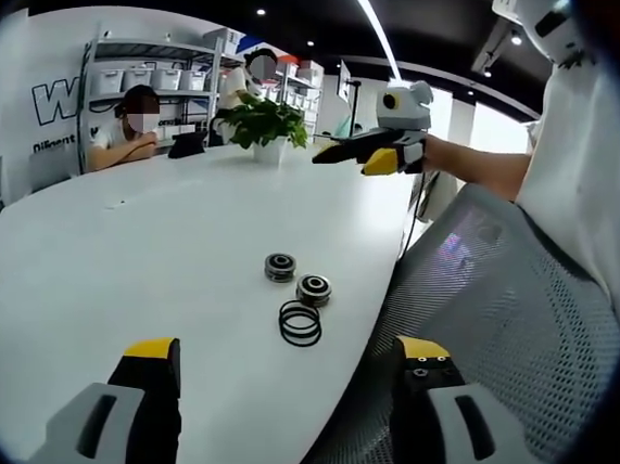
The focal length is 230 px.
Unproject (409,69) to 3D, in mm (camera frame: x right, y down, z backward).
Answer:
(2490, -3906, -4119)

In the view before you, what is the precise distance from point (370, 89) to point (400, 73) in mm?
948

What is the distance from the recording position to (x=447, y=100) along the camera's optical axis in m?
4.312

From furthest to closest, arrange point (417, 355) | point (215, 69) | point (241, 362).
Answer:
point (215, 69) > point (241, 362) > point (417, 355)

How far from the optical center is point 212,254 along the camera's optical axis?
31.4cm

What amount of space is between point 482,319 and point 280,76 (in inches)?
165.74

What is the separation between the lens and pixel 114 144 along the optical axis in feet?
2.513

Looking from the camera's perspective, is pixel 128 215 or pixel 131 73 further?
pixel 131 73

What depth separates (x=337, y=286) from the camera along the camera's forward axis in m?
0.297

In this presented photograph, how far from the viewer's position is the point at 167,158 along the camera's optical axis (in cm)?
90.7

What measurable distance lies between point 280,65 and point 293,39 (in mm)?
1124

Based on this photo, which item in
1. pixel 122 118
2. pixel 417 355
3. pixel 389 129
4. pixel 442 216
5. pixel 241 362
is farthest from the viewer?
pixel 122 118

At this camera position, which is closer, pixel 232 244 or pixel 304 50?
pixel 232 244

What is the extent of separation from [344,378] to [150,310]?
21.5cm

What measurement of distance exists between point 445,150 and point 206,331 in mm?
403

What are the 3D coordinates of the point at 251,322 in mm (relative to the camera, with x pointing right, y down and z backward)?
(-60, 95, -220)

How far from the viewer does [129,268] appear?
244mm

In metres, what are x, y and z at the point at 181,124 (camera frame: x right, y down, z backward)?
(-1.668, -1.451, -2.445)

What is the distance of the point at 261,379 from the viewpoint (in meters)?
0.164

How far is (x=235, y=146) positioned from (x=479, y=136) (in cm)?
589.3

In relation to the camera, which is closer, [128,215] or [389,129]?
[389,129]

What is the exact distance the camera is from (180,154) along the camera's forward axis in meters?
0.942

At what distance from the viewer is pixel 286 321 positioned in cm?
23.1
